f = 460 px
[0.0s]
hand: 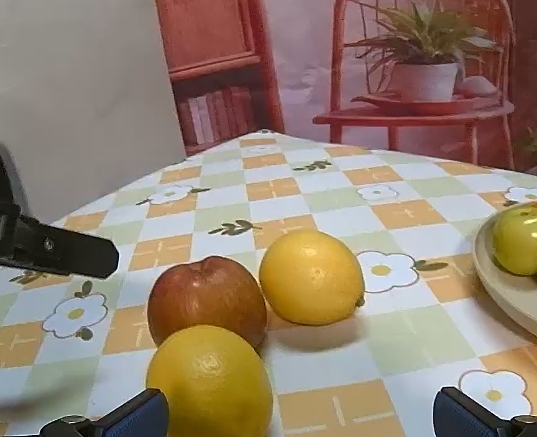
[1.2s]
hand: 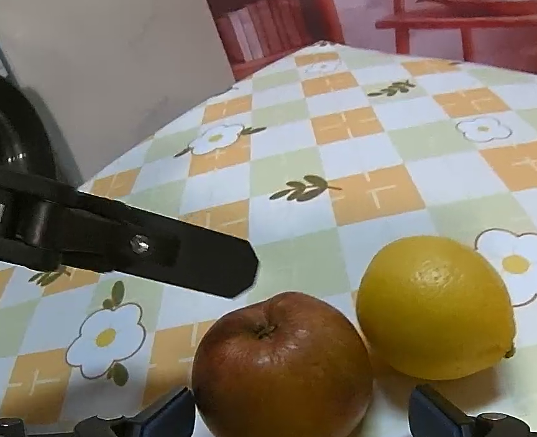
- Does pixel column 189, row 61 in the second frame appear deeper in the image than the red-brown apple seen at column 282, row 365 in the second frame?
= Yes.
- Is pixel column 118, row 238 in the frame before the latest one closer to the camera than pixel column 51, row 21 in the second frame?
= Yes.
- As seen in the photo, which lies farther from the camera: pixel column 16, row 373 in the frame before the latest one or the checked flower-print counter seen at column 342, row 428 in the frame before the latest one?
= pixel column 16, row 373 in the frame before the latest one
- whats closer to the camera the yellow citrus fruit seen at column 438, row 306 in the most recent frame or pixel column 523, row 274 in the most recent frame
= yellow citrus fruit seen at column 438, row 306 in the most recent frame
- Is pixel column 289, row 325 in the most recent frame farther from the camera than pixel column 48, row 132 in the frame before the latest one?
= No.
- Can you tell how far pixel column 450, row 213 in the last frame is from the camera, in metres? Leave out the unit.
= 0.25
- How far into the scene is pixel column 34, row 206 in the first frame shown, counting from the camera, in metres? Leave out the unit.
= 1.31
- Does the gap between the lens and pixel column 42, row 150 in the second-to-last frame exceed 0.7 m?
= Yes.
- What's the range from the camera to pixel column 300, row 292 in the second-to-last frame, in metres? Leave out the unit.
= 0.25
